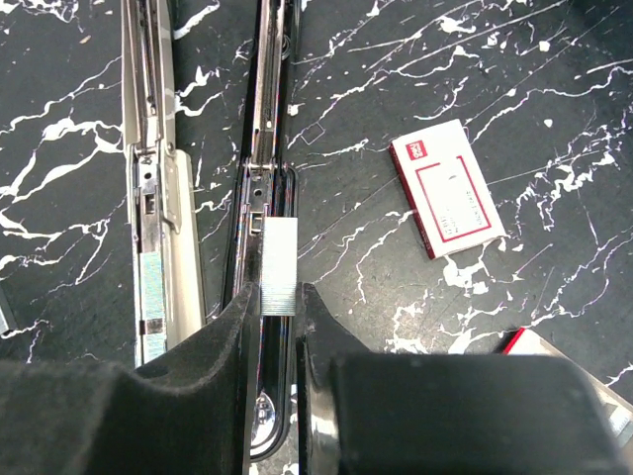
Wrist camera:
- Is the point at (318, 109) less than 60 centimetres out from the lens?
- Yep.
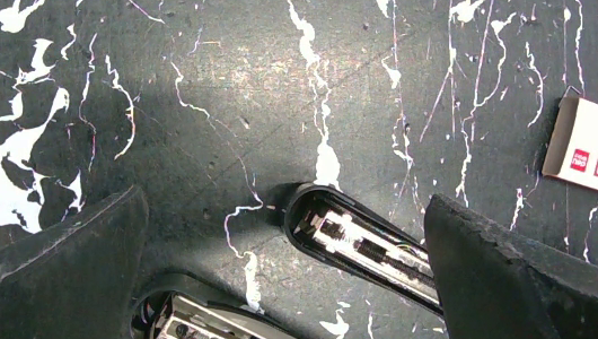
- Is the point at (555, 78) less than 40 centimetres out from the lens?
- Yep.
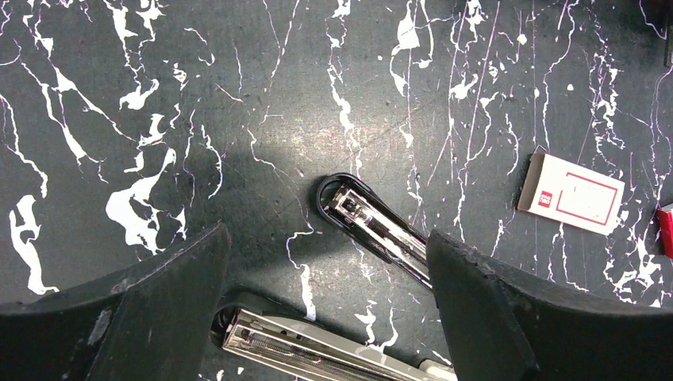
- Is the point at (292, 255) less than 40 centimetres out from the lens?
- Yep.
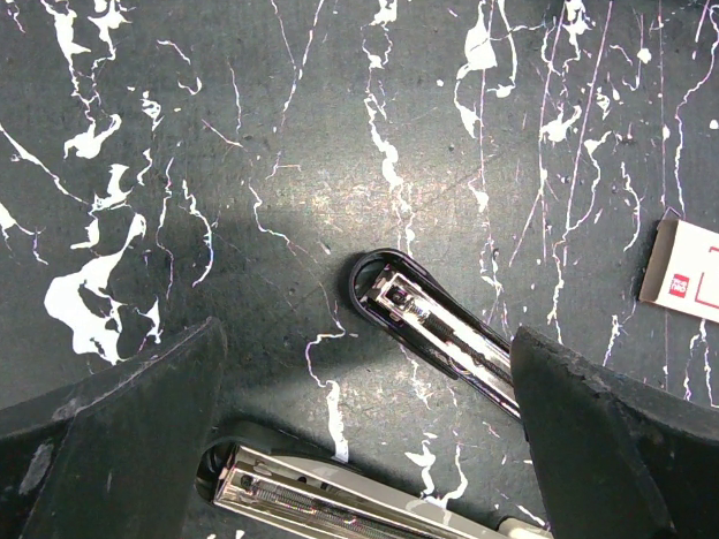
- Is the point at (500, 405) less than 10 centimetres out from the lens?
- Nope.
